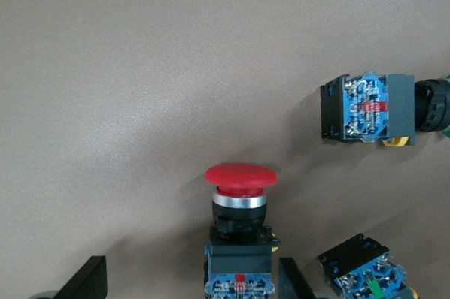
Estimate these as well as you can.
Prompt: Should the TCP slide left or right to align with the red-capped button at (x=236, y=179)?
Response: right

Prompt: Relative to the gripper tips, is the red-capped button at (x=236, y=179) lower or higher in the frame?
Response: higher

